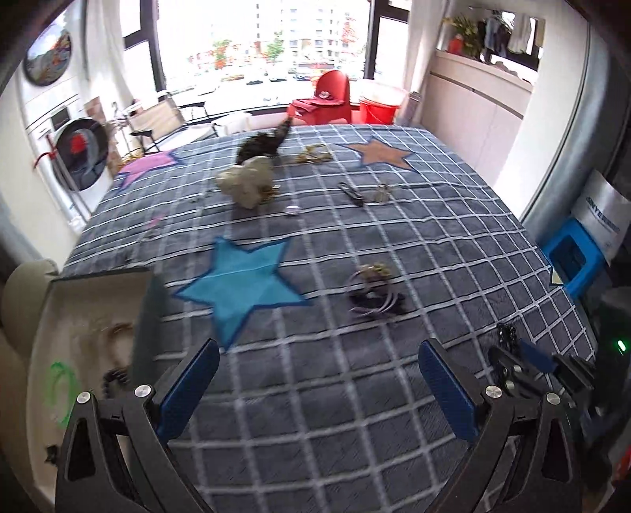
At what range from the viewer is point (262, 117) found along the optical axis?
1640mm

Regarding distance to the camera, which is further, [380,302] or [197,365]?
[380,302]

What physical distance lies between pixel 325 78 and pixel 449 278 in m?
1.784

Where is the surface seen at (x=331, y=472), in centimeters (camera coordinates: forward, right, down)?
(12.9, 1.0, 14.4)

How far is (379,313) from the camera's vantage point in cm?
20.6

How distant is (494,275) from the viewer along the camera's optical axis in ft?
0.777

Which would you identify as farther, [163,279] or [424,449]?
[163,279]

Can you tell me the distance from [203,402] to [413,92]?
88.66 inches

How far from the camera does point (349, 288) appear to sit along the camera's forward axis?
22.4 cm

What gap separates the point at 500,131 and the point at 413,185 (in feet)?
4.465

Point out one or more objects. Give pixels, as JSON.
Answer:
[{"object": "beige jewelry tray", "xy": [94, 291]}]

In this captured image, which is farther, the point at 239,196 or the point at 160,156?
the point at 160,156

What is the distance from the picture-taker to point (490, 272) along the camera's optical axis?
240 mm

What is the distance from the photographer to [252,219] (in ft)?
0.912

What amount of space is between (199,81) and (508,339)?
2282 millimetres

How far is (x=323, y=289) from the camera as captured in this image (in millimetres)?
223

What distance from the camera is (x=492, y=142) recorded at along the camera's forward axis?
3.548 ft

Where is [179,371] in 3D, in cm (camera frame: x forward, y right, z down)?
(7.7, -5.3, 3.9)
